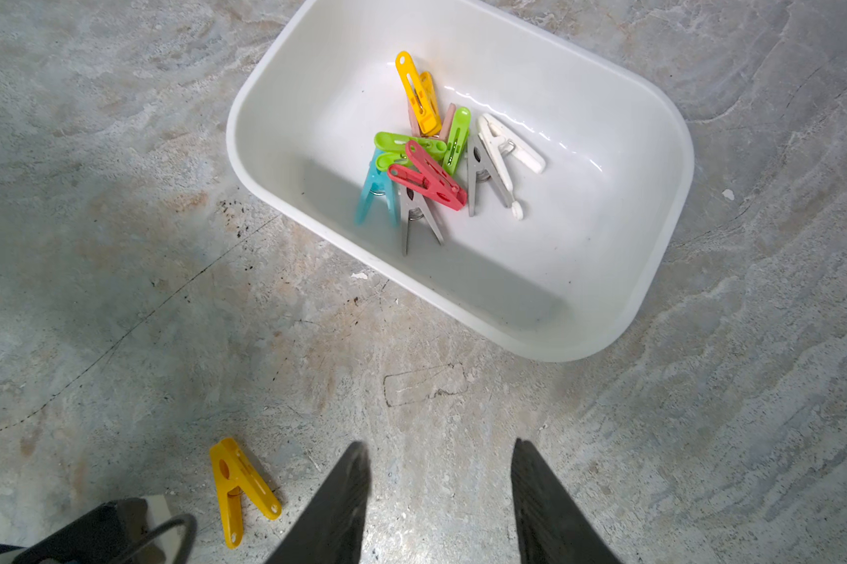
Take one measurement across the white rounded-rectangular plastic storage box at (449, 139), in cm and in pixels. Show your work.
Actual span ≈ 24.8 cm
Edge pixels: (278, 37), (659, 264)
Apparent span = √((659 − 278)² + (264 − 37)²) = 443 px
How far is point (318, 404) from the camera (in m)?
0.22
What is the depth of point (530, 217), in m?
0.24
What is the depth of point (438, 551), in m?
0.20
